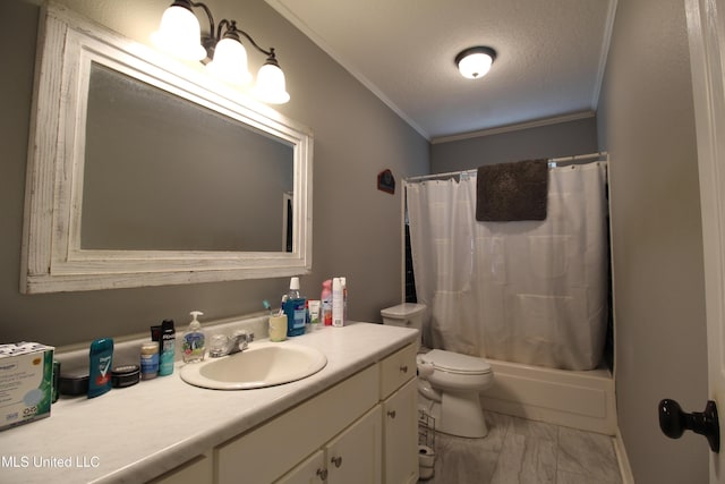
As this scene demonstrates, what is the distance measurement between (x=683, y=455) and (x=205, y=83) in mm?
1811

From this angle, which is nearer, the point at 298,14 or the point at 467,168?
the point at 298,14

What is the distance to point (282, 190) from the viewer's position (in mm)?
1502

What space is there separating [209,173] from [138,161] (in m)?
0.24

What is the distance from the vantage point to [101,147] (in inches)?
36.0

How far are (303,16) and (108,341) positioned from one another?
1643 mm

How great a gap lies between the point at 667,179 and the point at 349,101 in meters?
1.64

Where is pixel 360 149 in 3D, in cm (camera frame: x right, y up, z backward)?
(-1, 62, -209)

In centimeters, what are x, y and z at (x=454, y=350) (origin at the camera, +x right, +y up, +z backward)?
(71, -84, -243)

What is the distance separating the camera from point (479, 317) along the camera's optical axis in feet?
7.68

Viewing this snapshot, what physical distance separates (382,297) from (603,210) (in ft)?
5.10

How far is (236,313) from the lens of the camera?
1268mm

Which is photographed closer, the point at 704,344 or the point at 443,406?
the point at 704,344

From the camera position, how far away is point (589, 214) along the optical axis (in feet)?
6.67

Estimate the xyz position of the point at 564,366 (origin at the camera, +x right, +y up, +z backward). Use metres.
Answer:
(1.35, -0.83, -2.10)

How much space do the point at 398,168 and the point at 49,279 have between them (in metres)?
2.24

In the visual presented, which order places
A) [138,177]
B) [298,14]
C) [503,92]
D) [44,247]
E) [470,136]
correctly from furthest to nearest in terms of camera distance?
[470,136], [503,92], [298,14], [138,177], [44,247]

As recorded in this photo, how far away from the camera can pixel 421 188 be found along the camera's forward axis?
104 inches

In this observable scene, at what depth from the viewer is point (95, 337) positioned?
0.88 meters

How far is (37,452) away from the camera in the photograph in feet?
1.76

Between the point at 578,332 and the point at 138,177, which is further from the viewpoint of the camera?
the point at 578,332

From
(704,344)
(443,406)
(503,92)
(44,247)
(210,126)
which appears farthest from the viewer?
(503,92)

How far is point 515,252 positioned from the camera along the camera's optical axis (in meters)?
2.22
